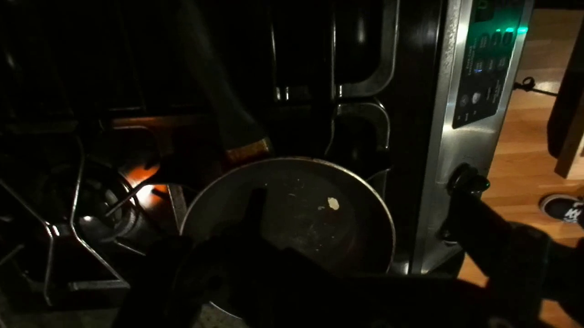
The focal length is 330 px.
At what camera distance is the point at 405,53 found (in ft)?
1.079

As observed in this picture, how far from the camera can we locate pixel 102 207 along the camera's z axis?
14.26 inches

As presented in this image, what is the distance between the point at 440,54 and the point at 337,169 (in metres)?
0.167

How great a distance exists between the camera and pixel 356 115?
0.329m

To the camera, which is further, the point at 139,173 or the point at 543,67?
the point at 543,67

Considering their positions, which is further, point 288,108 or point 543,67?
point 543,67

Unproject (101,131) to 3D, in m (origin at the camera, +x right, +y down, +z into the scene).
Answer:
(-0.186, -0.032, 0.323)

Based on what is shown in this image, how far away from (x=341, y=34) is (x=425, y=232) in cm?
27.2

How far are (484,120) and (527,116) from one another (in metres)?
1.182

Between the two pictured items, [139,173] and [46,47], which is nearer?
[46,47]

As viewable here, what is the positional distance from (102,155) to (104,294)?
21.0 centimetres

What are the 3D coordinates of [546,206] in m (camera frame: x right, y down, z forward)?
(1.167, 0.189, 1.551)

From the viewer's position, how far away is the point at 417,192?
0.402 meters

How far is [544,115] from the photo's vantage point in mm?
1341

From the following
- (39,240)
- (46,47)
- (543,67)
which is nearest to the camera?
(46,47)

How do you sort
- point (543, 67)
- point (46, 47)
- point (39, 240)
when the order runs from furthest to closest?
point (543, 67)
point (39, 240)
point (46, 47)

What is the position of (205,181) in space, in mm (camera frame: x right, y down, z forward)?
(-89, 16, 334)

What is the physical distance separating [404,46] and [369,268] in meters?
0.224

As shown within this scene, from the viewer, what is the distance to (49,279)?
36.3 centimetres

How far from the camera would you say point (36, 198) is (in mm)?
361

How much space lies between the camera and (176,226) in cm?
40.5

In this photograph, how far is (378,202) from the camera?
0.966 feet

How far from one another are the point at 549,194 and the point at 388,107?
1.613 meters
